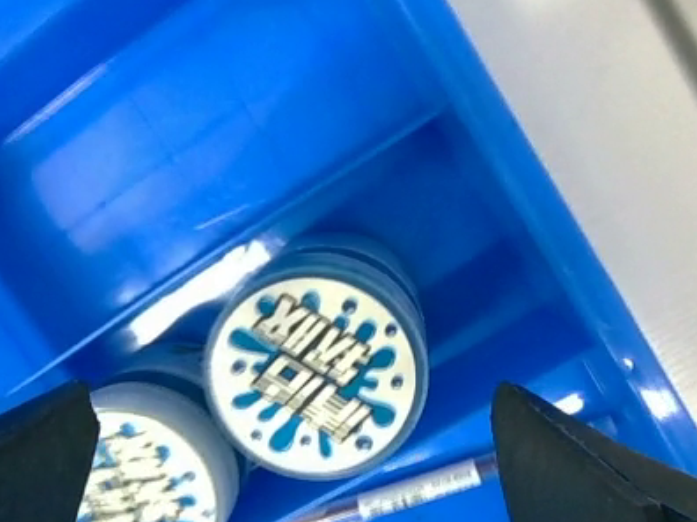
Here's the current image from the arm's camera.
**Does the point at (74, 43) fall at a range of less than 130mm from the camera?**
no

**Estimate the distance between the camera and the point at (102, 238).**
It's about 263mm away.

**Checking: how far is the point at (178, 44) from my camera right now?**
I'd estimate 247mm.

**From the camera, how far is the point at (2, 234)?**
266mm from the camera.

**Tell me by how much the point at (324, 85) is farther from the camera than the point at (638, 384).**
Estimated 69mm.

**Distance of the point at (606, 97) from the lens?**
Roughly 249mm.

